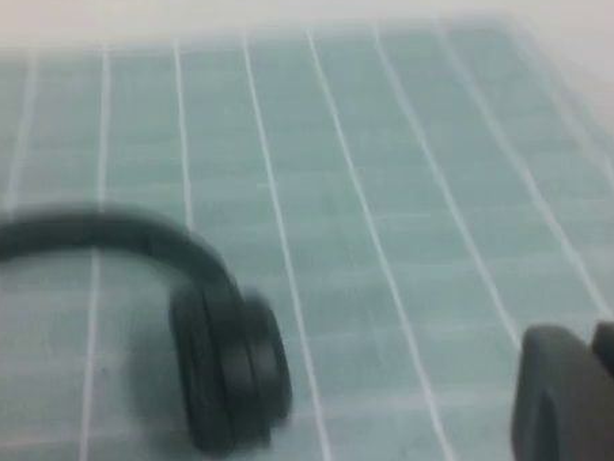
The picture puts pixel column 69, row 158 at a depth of 476 mm.
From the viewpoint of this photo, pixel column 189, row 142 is 493 mm away.
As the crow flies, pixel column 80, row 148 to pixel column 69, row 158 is 11 mm.
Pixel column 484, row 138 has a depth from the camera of 507 mm.
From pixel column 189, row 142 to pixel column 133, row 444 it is 215 mm.
